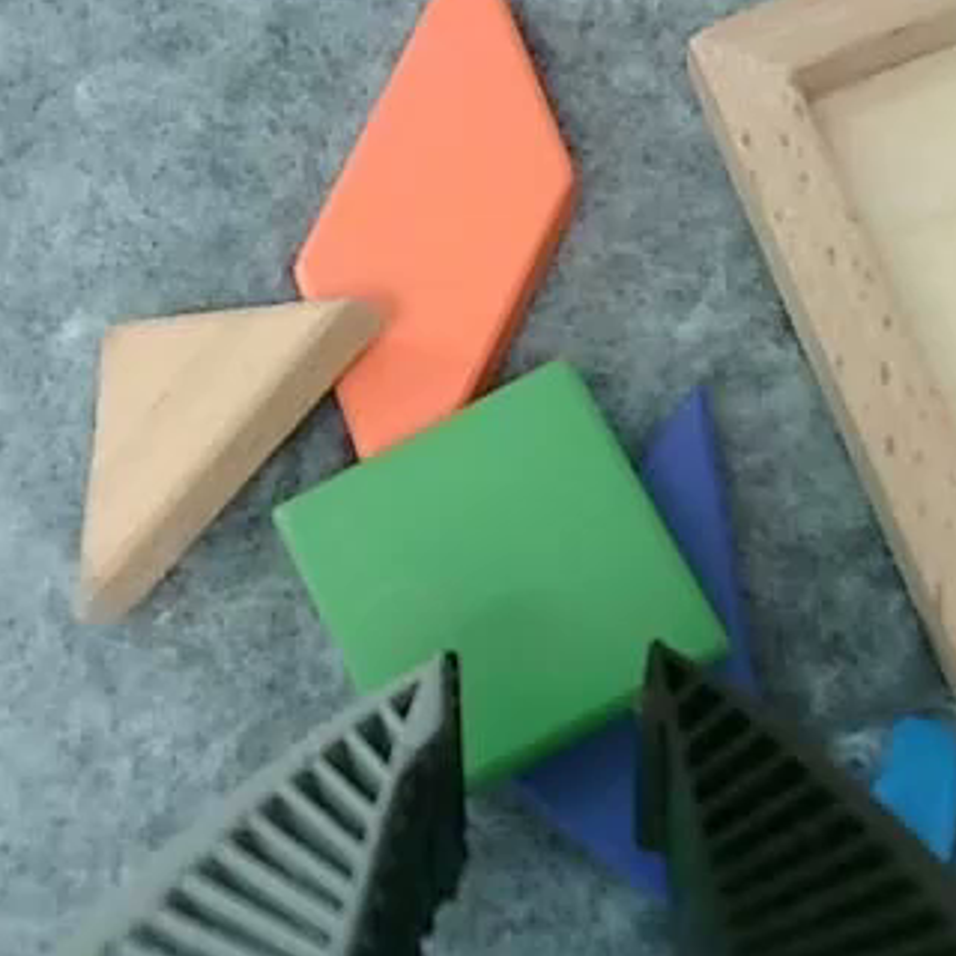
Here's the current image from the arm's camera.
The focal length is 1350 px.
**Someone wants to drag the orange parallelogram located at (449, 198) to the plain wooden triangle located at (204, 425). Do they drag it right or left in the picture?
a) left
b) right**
a)

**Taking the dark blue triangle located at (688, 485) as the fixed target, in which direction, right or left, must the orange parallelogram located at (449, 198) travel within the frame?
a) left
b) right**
b)

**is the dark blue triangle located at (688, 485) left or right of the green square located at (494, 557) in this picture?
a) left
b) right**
b)

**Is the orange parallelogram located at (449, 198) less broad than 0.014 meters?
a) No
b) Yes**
a)

